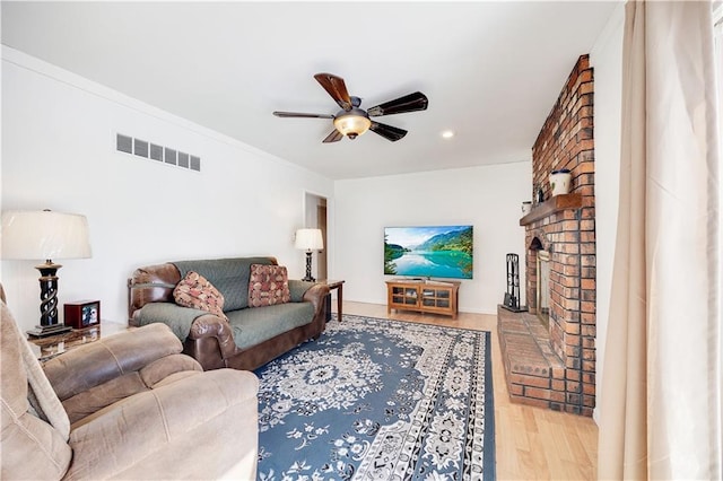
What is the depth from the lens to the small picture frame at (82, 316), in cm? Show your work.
Opposite edges: (63, 314), (100, 314)
True span parallel to the image plane: about 23.3 cm
Apparent span = 100 - 63 = 37 px
Focal length: about 290 px
Depth = focal length * true span / apparent span = 290 * 23.3 / 37 = 182.6 cm
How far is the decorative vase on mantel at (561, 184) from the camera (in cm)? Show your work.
Opposite edges: (559, 169), (559, 195)
True span parallel to the image plane: about 18.2 cm
Apparent span = 195 - 169 = 26 px
Depth = focal length * true span / apparent span = 290 * 18.2 / 26 = 203.0 cm
